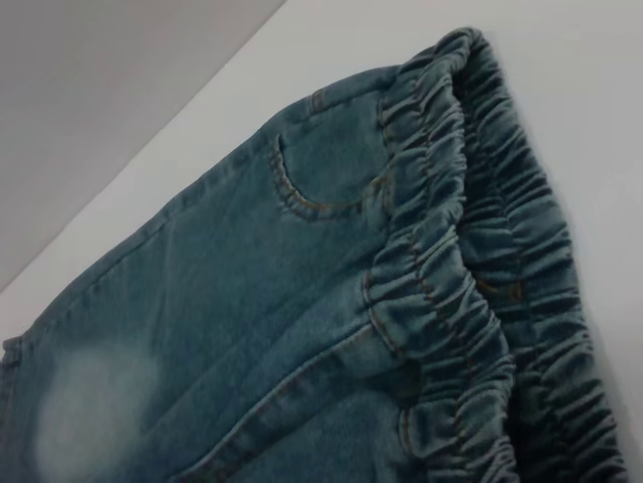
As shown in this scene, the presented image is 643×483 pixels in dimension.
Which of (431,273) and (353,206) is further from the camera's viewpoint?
(353,206)

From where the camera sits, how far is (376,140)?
28.4cm

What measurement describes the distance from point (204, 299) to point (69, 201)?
0.26 m

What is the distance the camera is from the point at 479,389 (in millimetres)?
217

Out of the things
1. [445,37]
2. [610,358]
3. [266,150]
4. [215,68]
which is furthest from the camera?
[215,68]

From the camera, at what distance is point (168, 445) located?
328 mm

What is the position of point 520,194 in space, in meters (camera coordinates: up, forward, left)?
(0.018, 0.233, -0.073)

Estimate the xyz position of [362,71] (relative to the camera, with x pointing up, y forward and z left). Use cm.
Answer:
(8.6, 30.8, -1.7)

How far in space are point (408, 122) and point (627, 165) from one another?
90 mm

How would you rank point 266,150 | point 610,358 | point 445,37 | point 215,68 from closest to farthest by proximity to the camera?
point 610,358, point 445,37, point 266,150, point 215,68

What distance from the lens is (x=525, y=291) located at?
22.0cm

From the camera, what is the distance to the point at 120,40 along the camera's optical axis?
41.8 cm

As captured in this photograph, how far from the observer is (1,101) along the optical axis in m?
0.44

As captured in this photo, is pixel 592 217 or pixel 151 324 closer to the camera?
pixel 592 217

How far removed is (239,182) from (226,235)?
3.3 cm

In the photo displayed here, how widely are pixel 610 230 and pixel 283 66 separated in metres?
0.25

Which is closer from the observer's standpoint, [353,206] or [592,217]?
[592,217]

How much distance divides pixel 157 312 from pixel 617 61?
301mm

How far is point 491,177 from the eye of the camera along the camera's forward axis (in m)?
0.24

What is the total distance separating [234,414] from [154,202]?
228mm

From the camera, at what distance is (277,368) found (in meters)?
0.27

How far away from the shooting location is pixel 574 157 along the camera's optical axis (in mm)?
229

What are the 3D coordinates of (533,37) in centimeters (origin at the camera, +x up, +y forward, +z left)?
(8.7, 26.0, -8.7)
